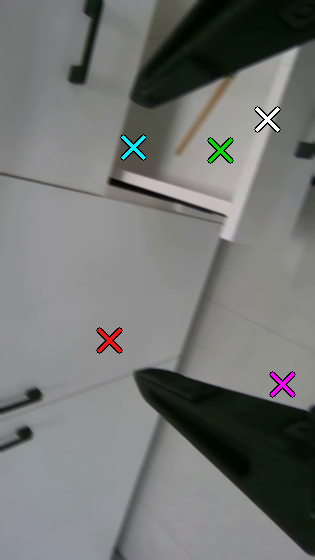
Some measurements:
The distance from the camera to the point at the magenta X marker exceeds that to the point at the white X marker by 54.0 cm.
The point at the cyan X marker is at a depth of 72.1 cm.
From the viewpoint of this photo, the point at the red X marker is 68.9 cm away.
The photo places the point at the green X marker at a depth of 61.6 cm.
